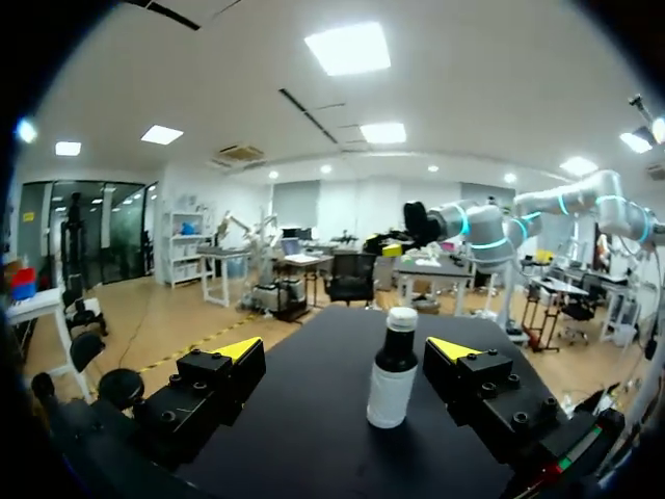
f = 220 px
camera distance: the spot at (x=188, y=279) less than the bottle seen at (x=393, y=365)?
no
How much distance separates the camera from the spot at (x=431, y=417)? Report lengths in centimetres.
27.2 centimetres.
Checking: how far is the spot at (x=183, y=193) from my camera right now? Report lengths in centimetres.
It's about 318.4 centimetres away.
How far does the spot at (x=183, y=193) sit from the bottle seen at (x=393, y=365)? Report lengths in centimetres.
Close to 431.5 centimetres.
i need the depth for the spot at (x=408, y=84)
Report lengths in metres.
Its depth is about 1.332 metres.
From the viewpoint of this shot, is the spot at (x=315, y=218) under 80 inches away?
no
